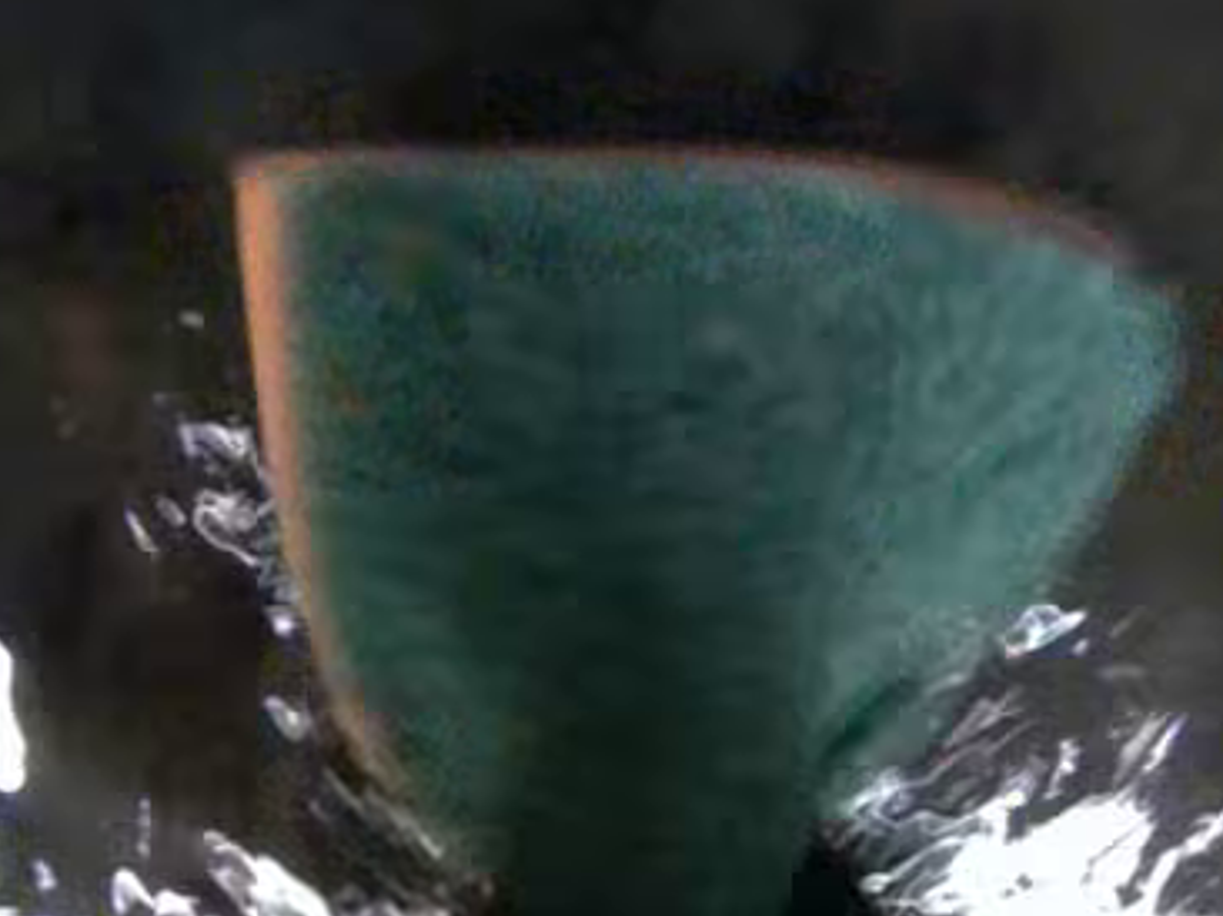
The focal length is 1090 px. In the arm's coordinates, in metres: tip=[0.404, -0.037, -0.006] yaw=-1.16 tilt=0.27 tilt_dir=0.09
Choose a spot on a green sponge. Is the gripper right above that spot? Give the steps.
Green sponge: at (686, 493)
Where the gripper would land: (678, 844)
Offset right in the picture ≈ 0.000 m
Offset up in the picture ≈ 0.033 m
Picture right, in the arm's axes = (cos(yaw), sin(yaw)) = (cos(-1.16), sin(-1.16)) = (0.399, -0.917)
Picture up, in the arm's axes = (-sin(yaw), cos(yaw)) = (0.917, 0.399)
Move = offset right * picture right + offset up * picture up = 0.000 * (0.399, -0.917) + 0.033 * (0.917, 0.399) = (0.030, 0.013) m
New position = tip + move = (0.404, -0.037) + (0.030, 0.013) = (0.434, -0.024) m
Length of the move = sqrt(0.030^2 + 0.013^2) = 0.033 m
Lined up (within 0.02 m)? 0.033 >= 0.02, so no
